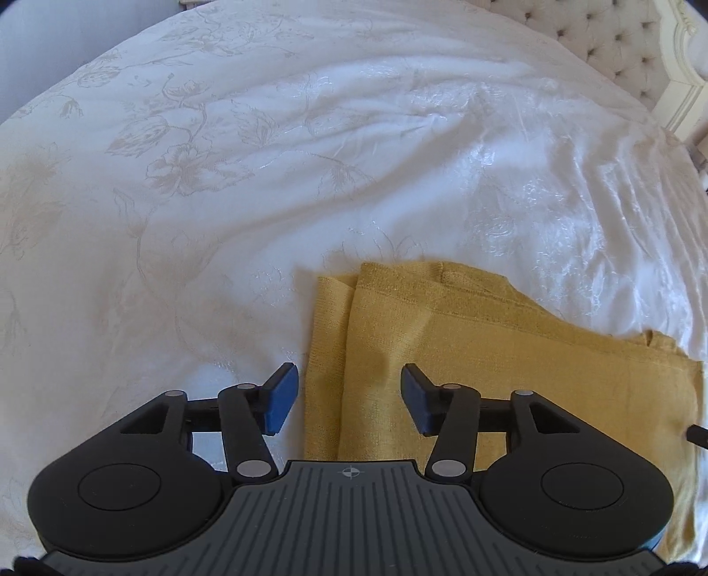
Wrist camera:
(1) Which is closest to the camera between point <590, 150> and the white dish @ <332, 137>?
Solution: I don't see a white dish.
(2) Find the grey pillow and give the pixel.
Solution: I'd need a view that shows the grey pillow, and this one doesn't.
